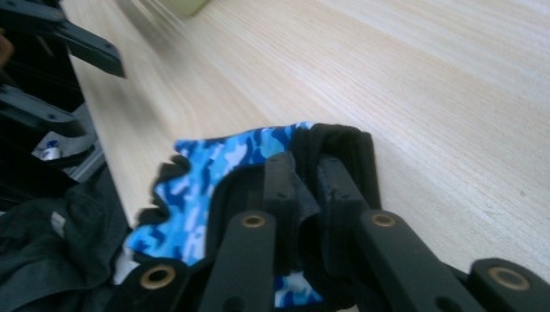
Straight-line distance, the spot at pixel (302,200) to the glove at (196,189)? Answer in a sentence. I'd say 0.077 m.
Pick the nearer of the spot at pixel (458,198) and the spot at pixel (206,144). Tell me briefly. The spot at pixel (458,198), it seems.
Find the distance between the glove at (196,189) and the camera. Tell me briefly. Close to 0.147 m.
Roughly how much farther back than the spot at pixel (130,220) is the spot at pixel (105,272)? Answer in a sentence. The spot at pixel (105,272) is farther by 0.110 m.
